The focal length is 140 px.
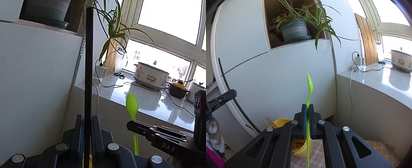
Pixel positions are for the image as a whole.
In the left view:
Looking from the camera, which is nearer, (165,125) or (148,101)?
(165,125)

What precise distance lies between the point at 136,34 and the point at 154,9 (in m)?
0.30

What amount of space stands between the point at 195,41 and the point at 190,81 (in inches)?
14.99

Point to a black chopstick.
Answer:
(88, 67)

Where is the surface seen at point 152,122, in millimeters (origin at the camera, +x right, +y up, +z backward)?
(194, -146, -504)

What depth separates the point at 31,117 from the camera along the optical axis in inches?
14.71

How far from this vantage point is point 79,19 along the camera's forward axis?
48.3cm

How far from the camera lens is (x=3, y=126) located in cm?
26.7

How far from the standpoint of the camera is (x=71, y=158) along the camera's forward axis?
0.07m

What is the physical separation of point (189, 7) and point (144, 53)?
25.86 inches

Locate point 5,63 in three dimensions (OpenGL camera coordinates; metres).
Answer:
(-0.193, 0.042, -0.227)

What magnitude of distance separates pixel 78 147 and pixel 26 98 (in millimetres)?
310

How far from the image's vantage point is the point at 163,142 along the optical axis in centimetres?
16.8

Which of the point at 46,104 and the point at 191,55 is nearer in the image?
the point at 46,104

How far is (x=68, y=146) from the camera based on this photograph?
2.99 inches

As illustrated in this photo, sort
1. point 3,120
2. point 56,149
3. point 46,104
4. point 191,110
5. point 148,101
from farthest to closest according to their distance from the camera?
point 191,110 > point 148,101 > point 46,104 > point 3,120 > point 56,149

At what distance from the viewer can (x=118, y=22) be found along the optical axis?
12.52 inches

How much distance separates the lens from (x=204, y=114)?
0.504ft
